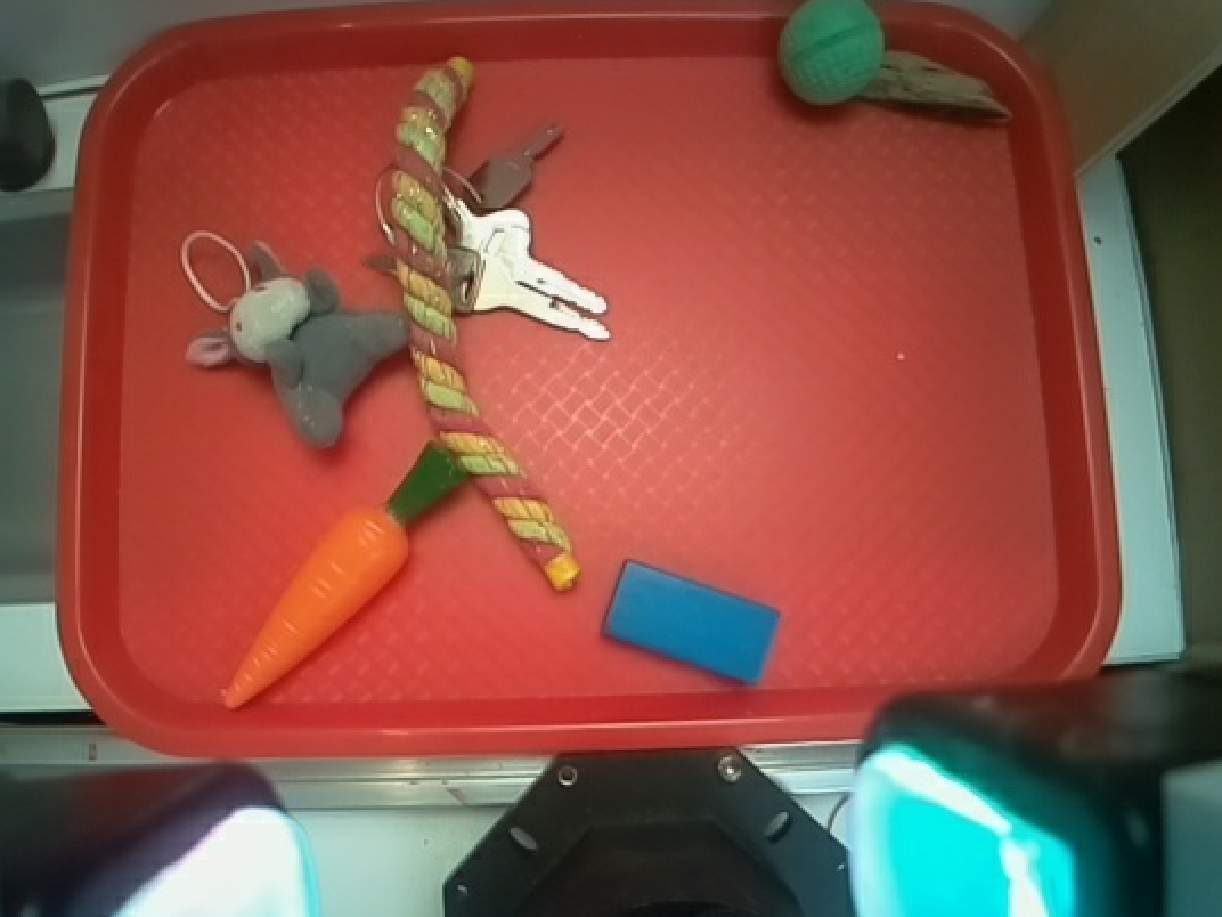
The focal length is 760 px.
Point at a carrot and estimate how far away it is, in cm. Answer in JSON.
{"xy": [324, 587], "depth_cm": 27.1}
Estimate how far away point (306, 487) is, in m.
0.299
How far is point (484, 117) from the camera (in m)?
0.314
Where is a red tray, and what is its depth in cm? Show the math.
Position in the image: (992, 441)
Edge pixels: (65, 387), (1098, 361)
Size in pixels = sqrt((1098 - 65)**2 + (387 - 361)**2) = 1033 px
Physical size ~ 41.9 cm
Depth = focal length * physical size / size in pixels = 760 * 41.9 / 1033 = 30.8 cm
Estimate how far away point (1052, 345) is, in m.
0.304
